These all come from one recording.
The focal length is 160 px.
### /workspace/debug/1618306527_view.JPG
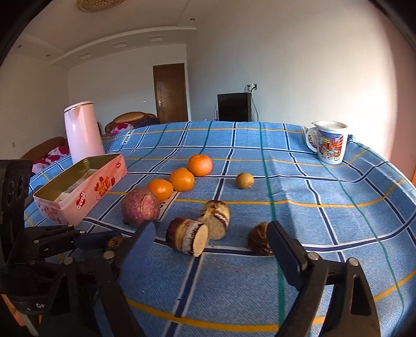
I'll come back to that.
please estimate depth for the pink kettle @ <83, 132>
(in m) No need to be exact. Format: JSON {"result_m": 0.39}
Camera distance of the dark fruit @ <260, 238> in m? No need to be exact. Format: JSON {"result_m": 0.13}
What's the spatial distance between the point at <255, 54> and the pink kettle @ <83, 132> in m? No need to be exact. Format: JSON {"result_m": 1.77}
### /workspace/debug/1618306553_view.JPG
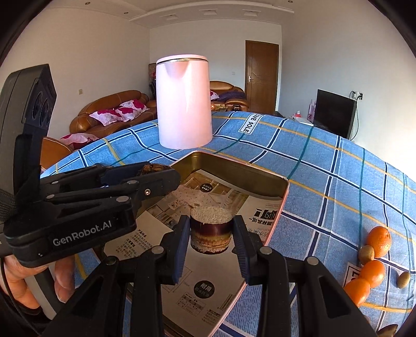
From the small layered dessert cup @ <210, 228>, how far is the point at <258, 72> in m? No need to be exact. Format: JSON {"result_m": 4.46}
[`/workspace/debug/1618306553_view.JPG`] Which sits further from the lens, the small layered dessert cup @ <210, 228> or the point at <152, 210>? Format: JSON {"result": "point at <152, 210>"}
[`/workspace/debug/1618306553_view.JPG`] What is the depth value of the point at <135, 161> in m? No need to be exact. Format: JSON {"result_m": 0.31}
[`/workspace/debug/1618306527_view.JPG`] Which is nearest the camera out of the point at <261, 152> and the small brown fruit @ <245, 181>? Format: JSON {"result": "small brown fruit @ <245, 181>"}
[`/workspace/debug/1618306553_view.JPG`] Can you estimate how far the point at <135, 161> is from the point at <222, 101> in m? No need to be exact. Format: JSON {"result_m": 3.24}
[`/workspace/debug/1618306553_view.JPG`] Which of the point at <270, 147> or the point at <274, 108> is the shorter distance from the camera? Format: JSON {"result": "point at <270, 147>"}
